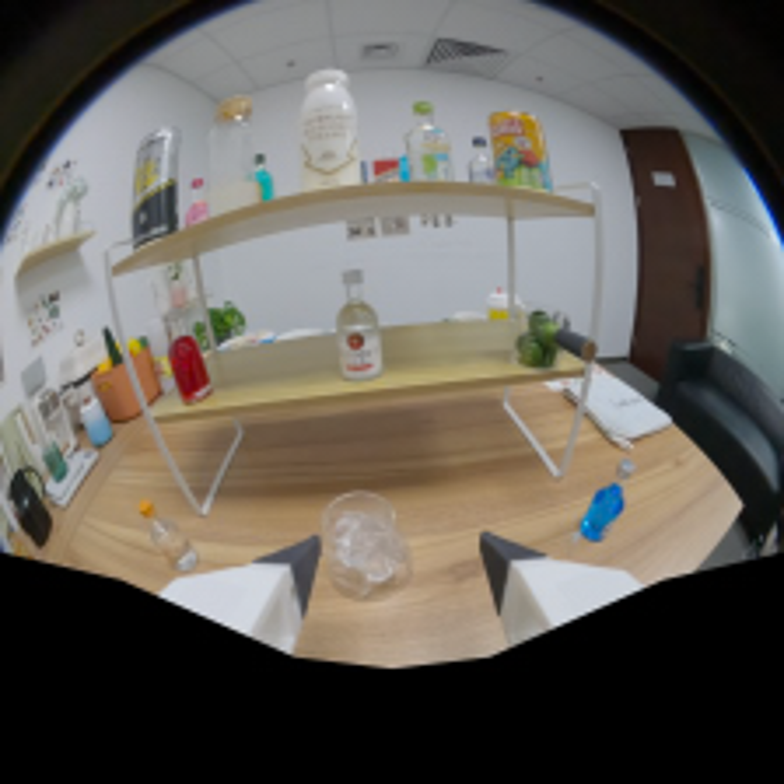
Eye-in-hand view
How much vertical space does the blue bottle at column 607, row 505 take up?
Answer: 6.3 centimeters.
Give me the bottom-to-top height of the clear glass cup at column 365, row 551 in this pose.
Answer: 7.2 centimeters.
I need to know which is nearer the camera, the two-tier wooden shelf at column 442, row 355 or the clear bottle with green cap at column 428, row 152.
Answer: The clear bottle with green cap.
